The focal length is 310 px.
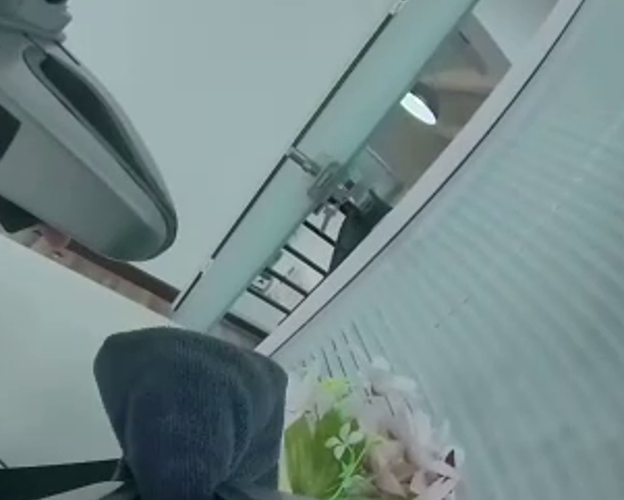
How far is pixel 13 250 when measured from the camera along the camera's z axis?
0.262 meters

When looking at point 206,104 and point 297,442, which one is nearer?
point 297,442

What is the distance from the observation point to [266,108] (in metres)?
1.326

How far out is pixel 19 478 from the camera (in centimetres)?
8.9

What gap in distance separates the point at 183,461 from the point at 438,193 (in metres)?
0.520

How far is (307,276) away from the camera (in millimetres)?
1933

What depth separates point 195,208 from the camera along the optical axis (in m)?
1.456

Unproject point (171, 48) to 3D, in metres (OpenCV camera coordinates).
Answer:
(-0.478, -0.832, 1.112)

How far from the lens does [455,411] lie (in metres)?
0.315

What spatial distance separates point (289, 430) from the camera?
0.245 metres

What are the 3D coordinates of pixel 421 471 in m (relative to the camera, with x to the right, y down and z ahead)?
(0.091, 0.148, 0.201)

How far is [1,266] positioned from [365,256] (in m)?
0.536

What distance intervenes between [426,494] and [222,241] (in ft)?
4.920

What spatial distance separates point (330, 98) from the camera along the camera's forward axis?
4.422 feet

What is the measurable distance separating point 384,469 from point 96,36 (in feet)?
5.157

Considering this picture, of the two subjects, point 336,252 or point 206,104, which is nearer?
point 206,104

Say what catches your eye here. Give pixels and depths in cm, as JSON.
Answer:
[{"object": "desk phone", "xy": [9, 492], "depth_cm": 7.9}]

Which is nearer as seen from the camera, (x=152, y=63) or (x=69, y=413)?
(x=69, y=413)
